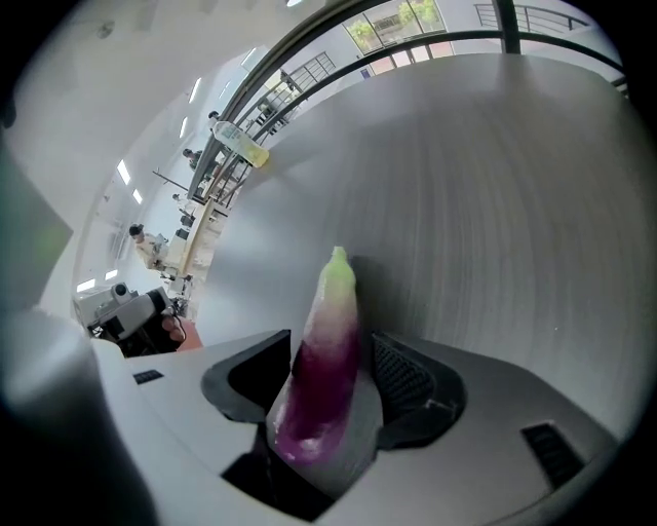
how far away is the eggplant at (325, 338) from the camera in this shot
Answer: 8.7 cm
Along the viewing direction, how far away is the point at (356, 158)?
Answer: 18.6 cm
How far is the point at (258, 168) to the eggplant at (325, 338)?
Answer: 56.3 cm
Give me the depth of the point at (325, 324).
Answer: 9.2 cm
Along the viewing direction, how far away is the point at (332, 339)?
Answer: 8.7 cm
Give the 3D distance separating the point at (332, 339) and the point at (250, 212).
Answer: 35.4 cm
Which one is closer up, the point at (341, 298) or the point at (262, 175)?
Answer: The point at (341, 298)
